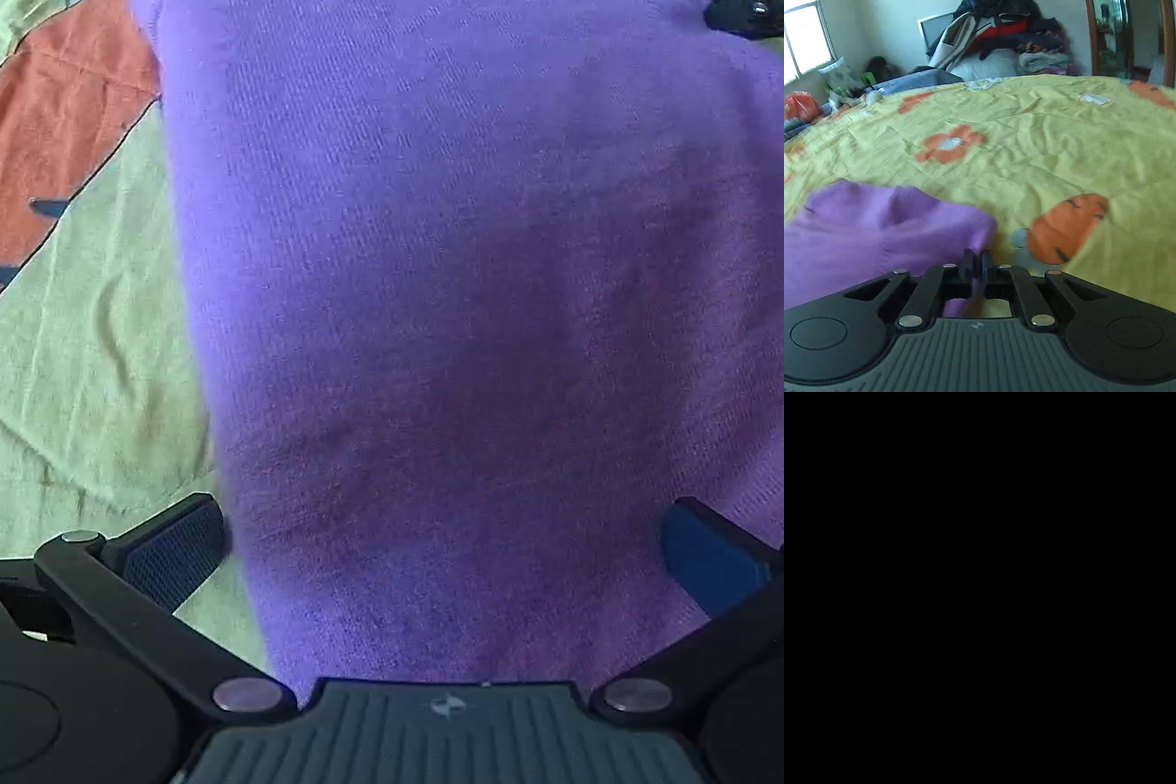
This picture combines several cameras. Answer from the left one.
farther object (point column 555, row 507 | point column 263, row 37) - point column 263, row 37
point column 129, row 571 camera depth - 101 millimeters
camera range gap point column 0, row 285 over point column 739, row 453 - 33 millimeters
